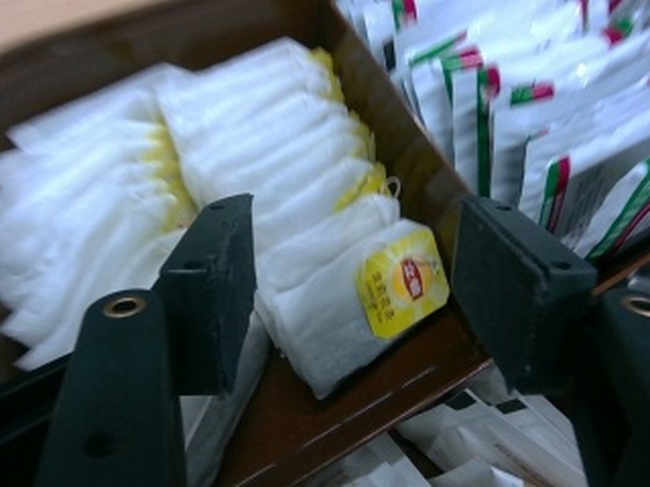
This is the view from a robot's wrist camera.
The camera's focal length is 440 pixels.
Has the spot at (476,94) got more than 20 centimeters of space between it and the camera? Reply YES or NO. NO
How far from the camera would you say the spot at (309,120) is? 14.0 centimeters
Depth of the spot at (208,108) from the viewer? 13.6 centimeters
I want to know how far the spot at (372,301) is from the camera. 13.5 centimeters
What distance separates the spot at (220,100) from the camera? 13.7 centimeters
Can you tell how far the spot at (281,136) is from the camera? 13.6 centimeters
